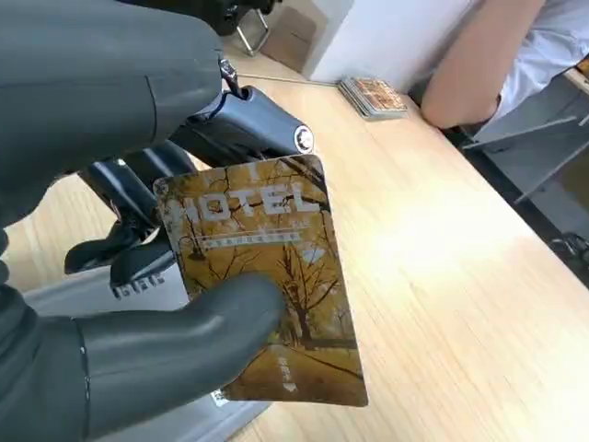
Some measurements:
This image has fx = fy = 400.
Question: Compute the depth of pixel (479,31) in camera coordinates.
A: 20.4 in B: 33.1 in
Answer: A: 20.4 in

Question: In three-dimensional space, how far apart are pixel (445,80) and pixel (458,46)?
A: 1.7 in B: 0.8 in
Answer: A: 1.7 in

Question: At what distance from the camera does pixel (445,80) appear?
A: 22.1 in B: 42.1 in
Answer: A: 22.1 in

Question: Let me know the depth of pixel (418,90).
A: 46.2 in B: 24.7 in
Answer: B: 24.7 in

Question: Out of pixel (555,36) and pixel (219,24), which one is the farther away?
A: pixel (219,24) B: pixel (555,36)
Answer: B: pixel (555,36)

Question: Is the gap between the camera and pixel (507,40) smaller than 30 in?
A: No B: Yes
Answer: B: Yes

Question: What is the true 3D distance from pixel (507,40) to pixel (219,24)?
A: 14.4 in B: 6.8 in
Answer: A: 14.4 in

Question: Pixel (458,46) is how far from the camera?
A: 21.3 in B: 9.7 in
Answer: A: 21.3 in

